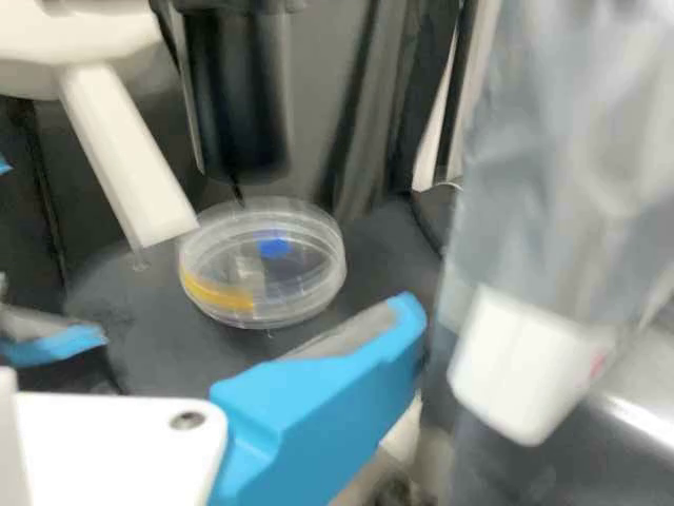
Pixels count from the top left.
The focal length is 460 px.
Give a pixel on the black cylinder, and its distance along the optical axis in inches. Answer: (234, 100), 7.6 inches
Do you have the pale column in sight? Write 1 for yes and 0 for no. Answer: 1
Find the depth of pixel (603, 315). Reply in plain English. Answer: The camera is separated from pixel (603, 315) by 3.4 inches.
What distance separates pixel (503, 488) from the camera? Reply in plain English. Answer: From the lens, pixel (503, 488) is about 5.1 inches away.
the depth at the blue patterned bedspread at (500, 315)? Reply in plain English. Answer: No blue patterned bedspread in view, so I can't say.
